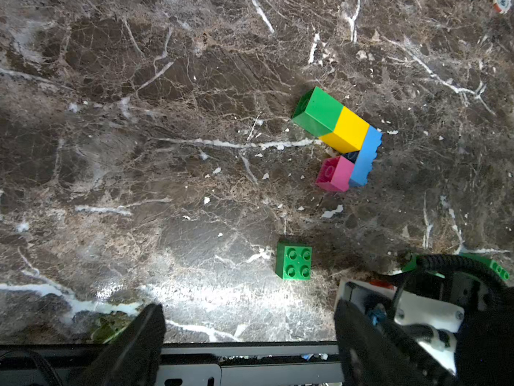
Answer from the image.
### Is the gripper's horizontal pixel coordinate smaller or larger than the green brick located at column 294, row 255's, when x is measured from the left edge of the camera image? Format: JSON
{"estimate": "smaller"}

### In OpenGL-style texture coordinates with v = 0 at the bottom of the image, which has the smaller v, the green brick located at column 294, row 255 or the blue brick located at column 372, row 140? Format: JSON
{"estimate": "the green brick"}

### From the camera's view, which side of the blue brick located at column 372, row 140 should you push, left or right, to slide it toward the green brick located at column 294, row 255? Format: JSON
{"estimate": "right"}

### Tearing strips off a print of this image starting at its top, which of the yellow brick located at column 345, row 139 or the green brick located at column 294, row 255 is torn away first? Format: JSON
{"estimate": "the yellow brick"}

